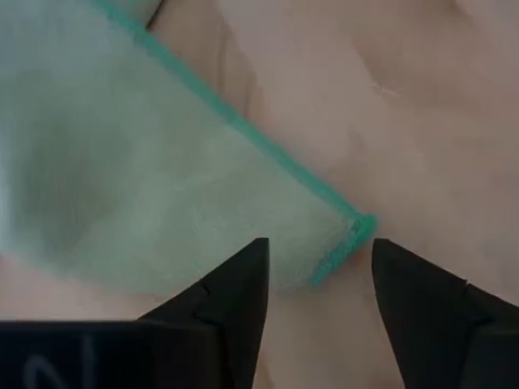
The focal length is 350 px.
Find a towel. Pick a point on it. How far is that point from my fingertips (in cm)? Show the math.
Where the fingertips would meet: pixel (328, 259), depth ~ 11.0 cm
Towel: pixel (118, 179), depth ~ 16.8 cm
Forward = object depth - fingertip depth = 16.8 - 11.0 = 5.8 cm
Right of the fingertips ~ -9.6 cm
Down from the fingertips ~ -2.8 cm
Distance = sqrt(forward**2 + right**2 + down**2) = sqrt(5.8**2 + (-9.6)**2 + (-2.8)**2) = 11.6 cm
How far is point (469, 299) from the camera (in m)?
0.067
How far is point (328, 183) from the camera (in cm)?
15.2
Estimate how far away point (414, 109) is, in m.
0.150
